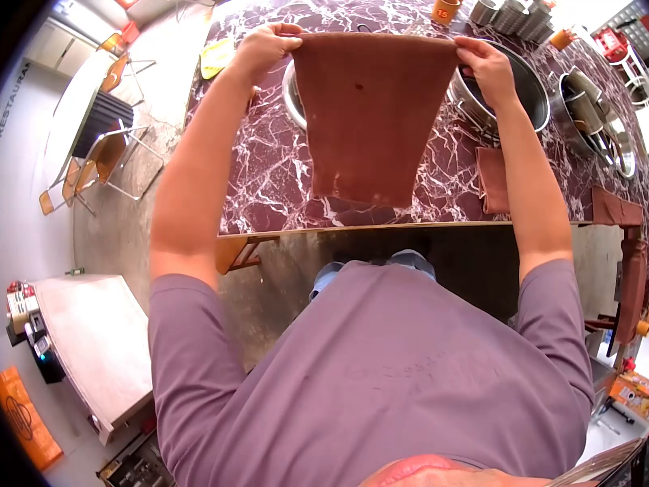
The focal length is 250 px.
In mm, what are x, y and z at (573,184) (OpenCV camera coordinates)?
(894, -225, 538)

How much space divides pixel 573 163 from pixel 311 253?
1.407 meters

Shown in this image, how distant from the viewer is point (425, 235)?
1.341 metres

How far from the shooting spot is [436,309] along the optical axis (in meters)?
0.322

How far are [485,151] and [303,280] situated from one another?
3.852 feet

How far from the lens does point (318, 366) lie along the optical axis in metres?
0.241

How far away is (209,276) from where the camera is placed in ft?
0.872

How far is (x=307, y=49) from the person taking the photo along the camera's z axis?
11.83 inches

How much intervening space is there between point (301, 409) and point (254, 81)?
14.99 inches

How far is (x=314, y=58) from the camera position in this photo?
322 millimetres

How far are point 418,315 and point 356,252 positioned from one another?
1.068 m

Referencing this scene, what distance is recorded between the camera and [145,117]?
62.76 inches

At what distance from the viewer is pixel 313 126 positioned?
0.478 meters

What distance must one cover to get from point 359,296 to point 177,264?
246mm

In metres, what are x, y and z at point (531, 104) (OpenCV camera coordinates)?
(0.665, -0.473, 0.505)

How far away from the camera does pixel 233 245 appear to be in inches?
40.12

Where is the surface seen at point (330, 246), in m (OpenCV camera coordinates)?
(0.037, 0.015, 1.441)
